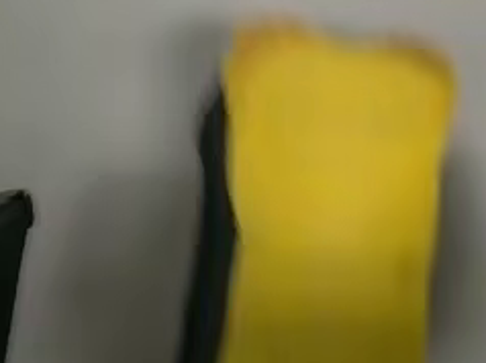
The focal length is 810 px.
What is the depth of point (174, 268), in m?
0.130
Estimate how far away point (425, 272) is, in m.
0.122
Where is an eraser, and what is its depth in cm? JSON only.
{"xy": [315, 290], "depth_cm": 11.9}
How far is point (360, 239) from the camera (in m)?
0.122
